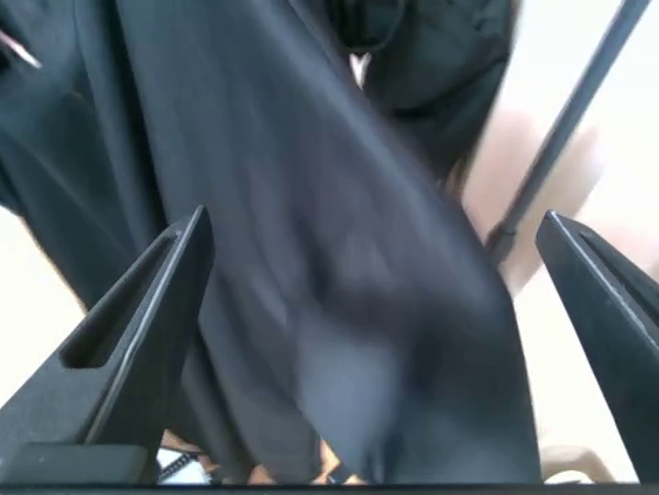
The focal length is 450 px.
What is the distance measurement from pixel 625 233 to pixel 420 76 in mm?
367

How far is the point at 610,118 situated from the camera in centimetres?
52.8

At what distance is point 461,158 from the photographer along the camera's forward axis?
751 millimetres

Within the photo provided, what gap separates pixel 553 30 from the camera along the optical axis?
554 mm

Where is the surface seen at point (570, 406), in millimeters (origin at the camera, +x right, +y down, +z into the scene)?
(449, 295, 804)

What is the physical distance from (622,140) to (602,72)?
7.94 inches

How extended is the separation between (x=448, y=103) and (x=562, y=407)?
608mm

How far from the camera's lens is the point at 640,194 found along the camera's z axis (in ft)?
1.83

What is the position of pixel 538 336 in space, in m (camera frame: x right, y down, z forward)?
(0.402, 0.170, 0.834)

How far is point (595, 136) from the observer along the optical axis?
557 mm

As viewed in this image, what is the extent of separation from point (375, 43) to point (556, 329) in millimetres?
589

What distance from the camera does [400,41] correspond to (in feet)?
2.02

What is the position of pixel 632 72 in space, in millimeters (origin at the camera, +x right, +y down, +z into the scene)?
(338, -196, 480)

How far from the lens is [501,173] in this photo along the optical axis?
722 mm

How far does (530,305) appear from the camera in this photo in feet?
2.54

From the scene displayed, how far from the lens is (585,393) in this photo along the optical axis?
76.0cm
